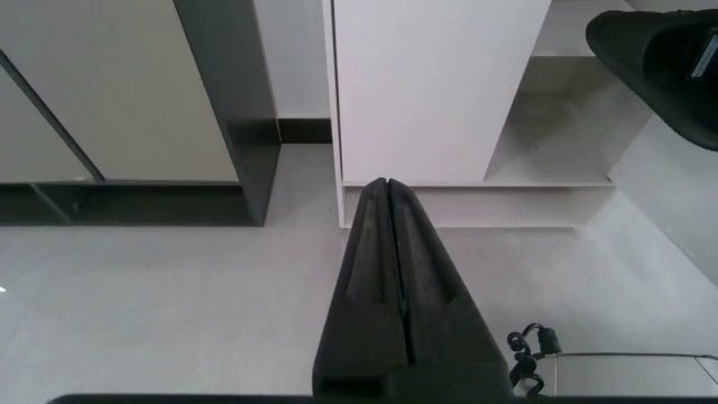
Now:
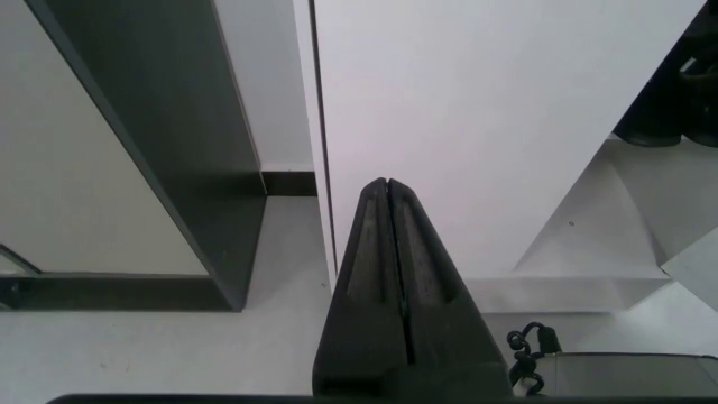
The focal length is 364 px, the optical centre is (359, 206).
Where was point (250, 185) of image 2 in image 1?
[270, 126]
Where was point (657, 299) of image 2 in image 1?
[614, 219]
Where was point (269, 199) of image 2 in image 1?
[283, 145]
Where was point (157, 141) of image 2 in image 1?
[209, 58]
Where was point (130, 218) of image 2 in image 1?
[183, 124]
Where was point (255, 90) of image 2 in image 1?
[275, 42]
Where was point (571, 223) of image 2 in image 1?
[535, 147]
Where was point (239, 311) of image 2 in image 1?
[261, 227]
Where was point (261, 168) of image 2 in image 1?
[277, 116]
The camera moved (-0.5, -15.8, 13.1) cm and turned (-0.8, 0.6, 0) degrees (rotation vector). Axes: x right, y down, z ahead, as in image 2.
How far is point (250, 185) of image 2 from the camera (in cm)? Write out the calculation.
In image 1: (270, 126)
Lens distortion: small
Without the rotation = (270, 126) rotated by (0.8, -0.6, 0) degrees = (266, 120)
Disparity in y = 120 - 185 = -65 px
Pixels from centre = 120 - 206 = -86 px
Depth = (focal length * move down - pixels from centre * move ahead) / disparity = (364 * (-15.8) - (-86) * 13.1) / (-65) = (-5751.2 - (-1126.6)) / (-65) = -4624.6 / (-65) = 71.1 cm
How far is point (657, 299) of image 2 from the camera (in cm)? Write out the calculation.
In image 1: (614, 219)
Lens distortion: small
Without the rotation = (614, 219) rotated by (0.8, -0.6, 0) degrees = (608, 214)
Disparity in y = 214 - 299 = -85 px
Pixels from centre = 214 - 206 = 8 px
Depth = (focal length * move down - pixels from centre * move ahead) / disparity = (364 * (-15.8) - 8 * 13.1) / (-85) = (-5751.2 - 104.8) / (-85) = -5856 / (-85) = 68.9 cm
